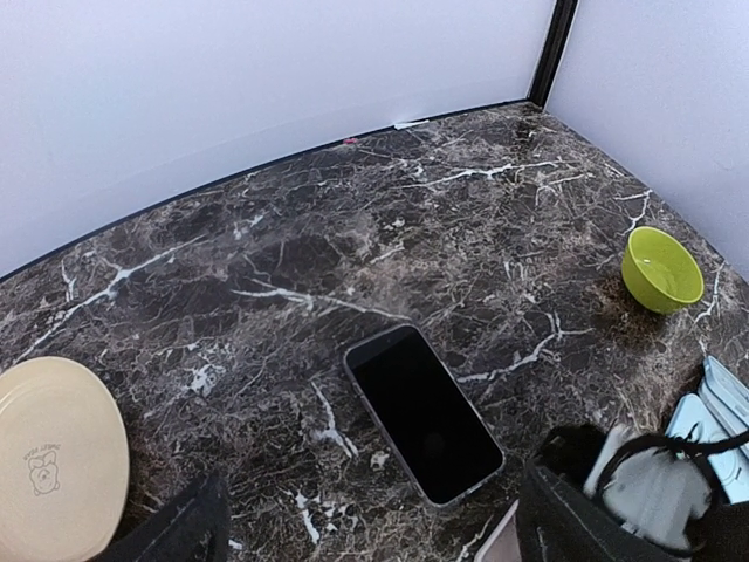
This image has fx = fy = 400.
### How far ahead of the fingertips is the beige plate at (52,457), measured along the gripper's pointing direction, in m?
0.102 m.

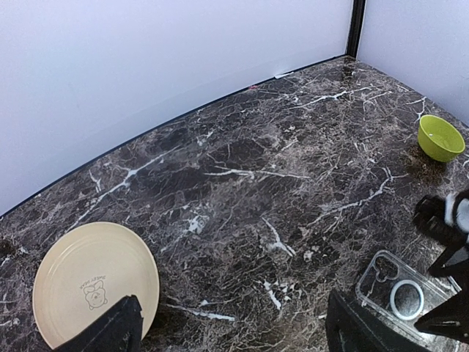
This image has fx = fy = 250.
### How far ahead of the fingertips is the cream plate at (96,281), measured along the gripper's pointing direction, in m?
0.144 m.

